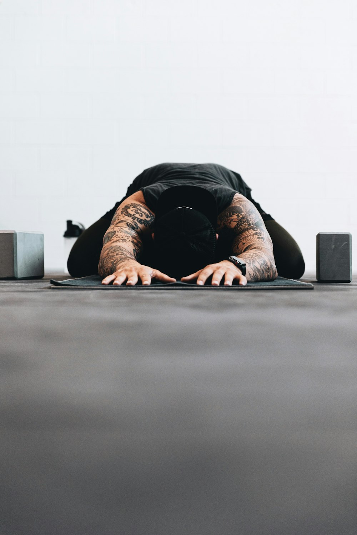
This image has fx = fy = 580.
Given the black cap at [185, 230] and the black legging, return the one closer to the camera. -> The black cap.
Set the gripper width for the black cap at [185, 230]: how wide is it? -> I'd say 15 centimeters.
I want to know how far the black yoga mat is from the camera. -> It's 133 centimeters away.
So how far away from us is the dark gray yoga block at [334, 257] in this picture? -> It's roughly 153 centimeters from the lens.
